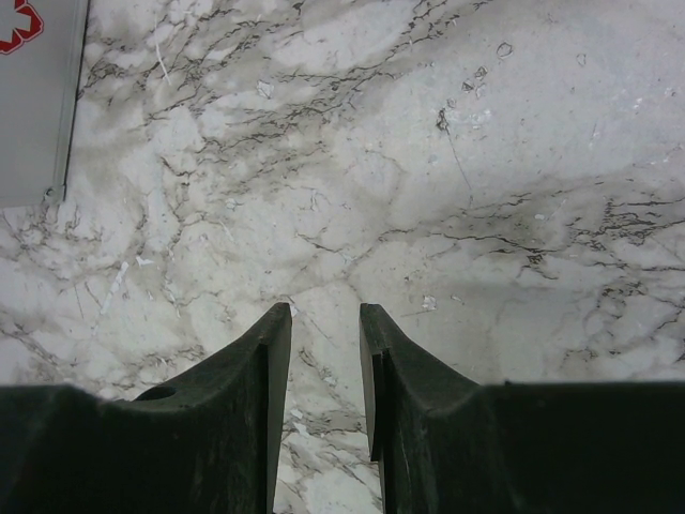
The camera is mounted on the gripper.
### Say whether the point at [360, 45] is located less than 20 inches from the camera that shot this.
Yes.

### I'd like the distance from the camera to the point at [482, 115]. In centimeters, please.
Roughly 17.6 centimeters.

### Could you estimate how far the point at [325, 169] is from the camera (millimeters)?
The point at [325, 169] sits about 216 millimeters away.

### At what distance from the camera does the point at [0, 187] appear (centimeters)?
The point at [0, 187] sits about 29.0 centimeters away.

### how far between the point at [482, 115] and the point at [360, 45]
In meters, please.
Somewhere around 0.066 meters.

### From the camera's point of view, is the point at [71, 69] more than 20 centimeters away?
Yes.

